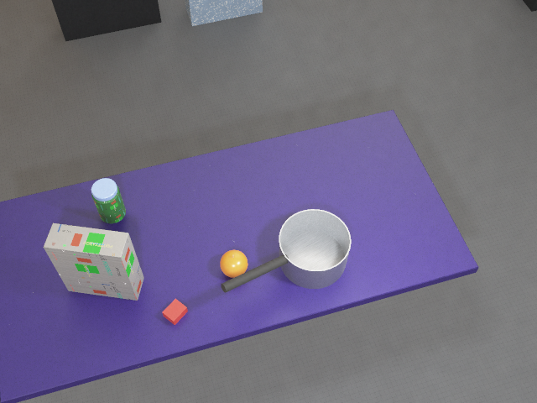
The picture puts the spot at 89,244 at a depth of 140 centimeters.
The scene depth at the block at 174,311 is 152 centimeters.
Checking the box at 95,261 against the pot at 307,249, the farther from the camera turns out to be the pot.
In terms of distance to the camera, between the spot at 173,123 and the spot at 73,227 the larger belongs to the spot at 173,123.
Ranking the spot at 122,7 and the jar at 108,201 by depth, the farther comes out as the spot at 122,7.
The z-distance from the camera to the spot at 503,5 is 349 centimeters.
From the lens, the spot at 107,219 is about 165 centimeters away.
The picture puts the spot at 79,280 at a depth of 151 centimeters.
